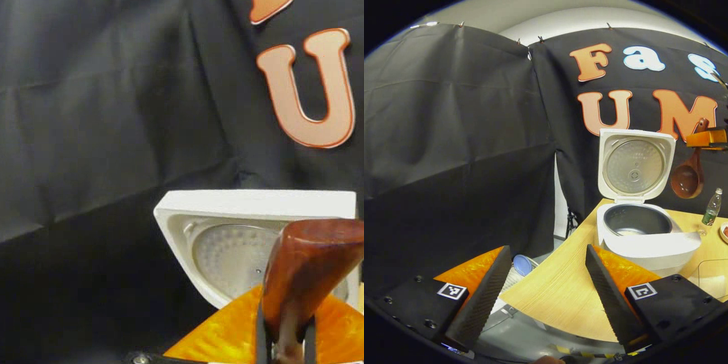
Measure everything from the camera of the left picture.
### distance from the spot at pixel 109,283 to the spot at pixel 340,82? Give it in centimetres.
~87.1 cm

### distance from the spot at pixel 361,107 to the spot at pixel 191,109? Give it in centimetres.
~53.2 cm

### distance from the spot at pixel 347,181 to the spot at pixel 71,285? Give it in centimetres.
~85.3 cm

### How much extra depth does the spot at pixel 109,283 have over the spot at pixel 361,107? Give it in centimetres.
~36.2 cm

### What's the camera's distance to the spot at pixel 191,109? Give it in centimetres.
~88.8 cm

